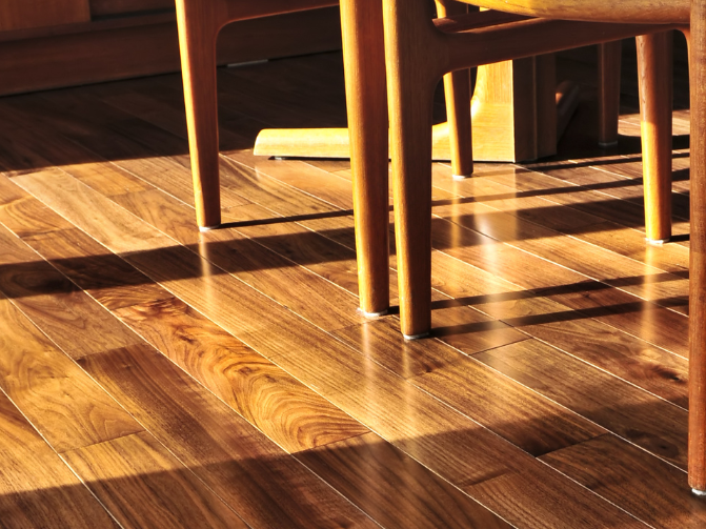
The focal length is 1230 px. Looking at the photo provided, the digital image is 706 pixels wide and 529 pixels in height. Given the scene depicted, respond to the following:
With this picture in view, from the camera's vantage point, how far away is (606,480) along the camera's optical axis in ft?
3.24

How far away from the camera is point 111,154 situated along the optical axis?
84.7 inches

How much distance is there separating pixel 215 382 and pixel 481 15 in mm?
479

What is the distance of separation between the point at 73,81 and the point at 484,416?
1.89 metres

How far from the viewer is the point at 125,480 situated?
106 centimetres

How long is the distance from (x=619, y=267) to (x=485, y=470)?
507mm

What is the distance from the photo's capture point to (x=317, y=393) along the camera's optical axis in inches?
46.8

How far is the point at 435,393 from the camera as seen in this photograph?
1.17 m

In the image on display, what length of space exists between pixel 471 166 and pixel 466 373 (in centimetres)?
71

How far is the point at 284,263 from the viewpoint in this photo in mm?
1554

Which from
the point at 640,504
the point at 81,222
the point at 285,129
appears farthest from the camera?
the point at 285,129

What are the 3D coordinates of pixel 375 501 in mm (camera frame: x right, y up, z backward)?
(18, -189, -989)

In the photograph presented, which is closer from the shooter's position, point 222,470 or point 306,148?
point 222,470

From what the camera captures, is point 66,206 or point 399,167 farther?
point 66,206

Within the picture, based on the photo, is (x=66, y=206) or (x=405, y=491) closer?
(x=405, y=491)

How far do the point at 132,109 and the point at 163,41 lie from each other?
424 millimetres

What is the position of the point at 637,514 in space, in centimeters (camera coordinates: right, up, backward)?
(22, -19, -93)

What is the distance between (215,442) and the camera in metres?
1.11

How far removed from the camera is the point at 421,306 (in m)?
1.28

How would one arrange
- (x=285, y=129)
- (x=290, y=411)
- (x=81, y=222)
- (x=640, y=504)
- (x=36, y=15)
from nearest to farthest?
(x=640, y=504) < (x=290, y=411) < (x=81, y=222) < (x=285, y=129) < (x=36, y=15)

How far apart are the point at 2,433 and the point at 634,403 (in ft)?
1.89

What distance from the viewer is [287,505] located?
0.99 meters

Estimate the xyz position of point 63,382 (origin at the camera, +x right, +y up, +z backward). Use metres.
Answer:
(-0.29, -0.12, -1.26)
